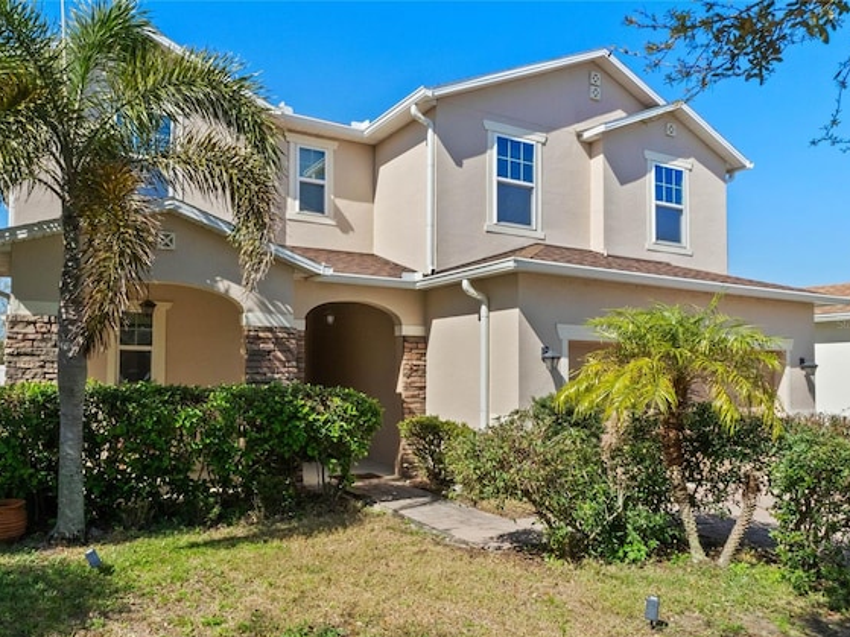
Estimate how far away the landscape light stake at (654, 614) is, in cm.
526.2
